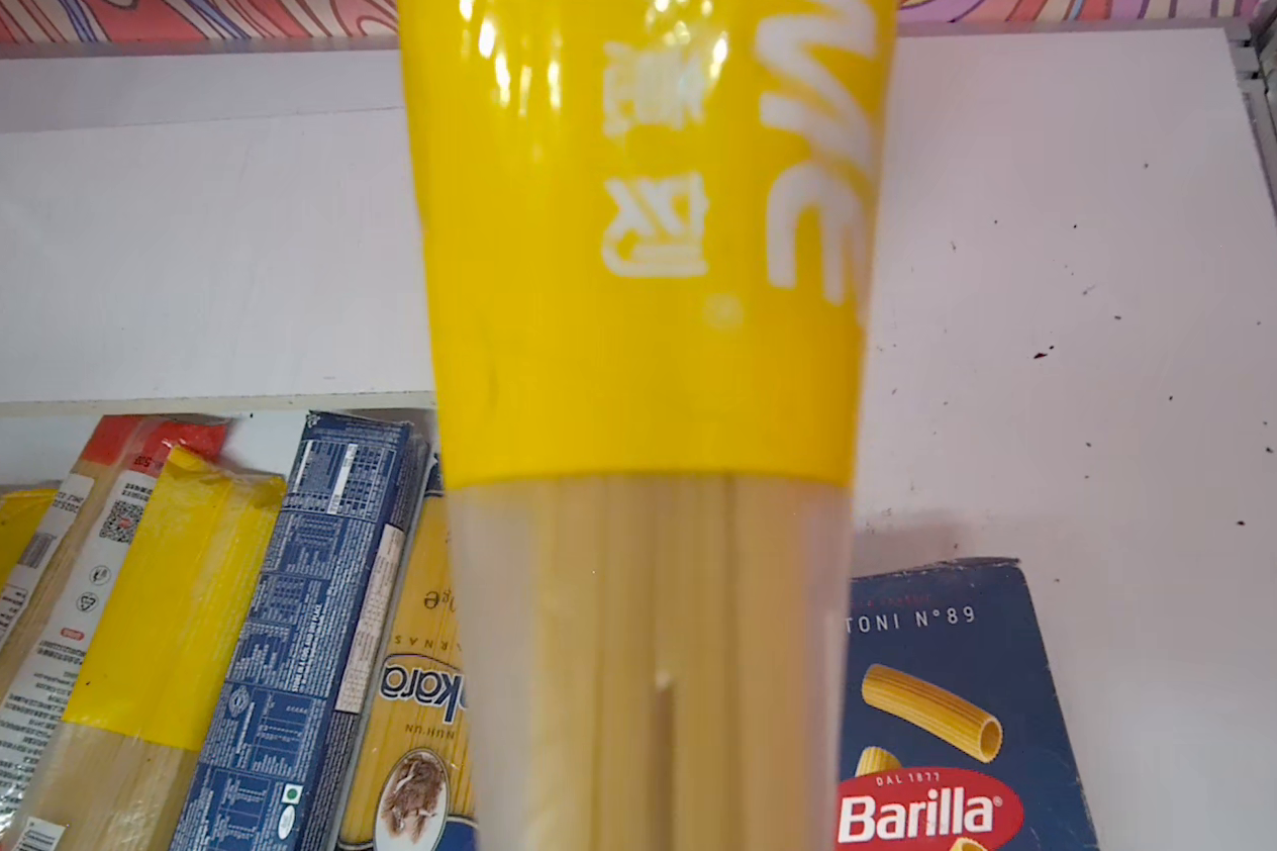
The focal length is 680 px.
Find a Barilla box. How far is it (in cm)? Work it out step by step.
Position in the image: (274, 770)
Edge pixels: (231, 664), (362, 706)
Apparent size = sqrt((362 - 231)^2 + (706 - 664)^2) = 138 px
Actual size: about 7.2 cm
Depth = focal length * actual size / apparent size = 680 * 7.2 / 138 = 35.5 cm
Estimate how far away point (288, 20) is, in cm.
58.6
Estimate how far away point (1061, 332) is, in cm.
42.6
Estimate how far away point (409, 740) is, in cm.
35.8
